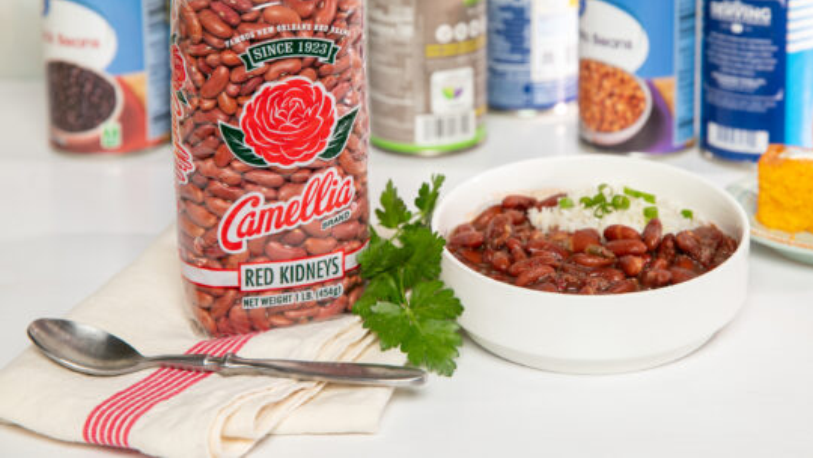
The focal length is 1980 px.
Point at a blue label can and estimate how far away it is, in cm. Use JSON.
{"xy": [762, 56], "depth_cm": 112.7}
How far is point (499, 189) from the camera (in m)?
1.032
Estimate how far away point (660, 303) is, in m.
0.892
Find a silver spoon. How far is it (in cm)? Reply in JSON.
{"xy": [127, 357], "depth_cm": 90.1}
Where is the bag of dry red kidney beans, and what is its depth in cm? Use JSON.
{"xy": [270, 139], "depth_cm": 89.9}
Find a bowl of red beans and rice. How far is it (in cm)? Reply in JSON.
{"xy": [592, 261], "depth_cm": 93.9}
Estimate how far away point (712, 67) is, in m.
1.158
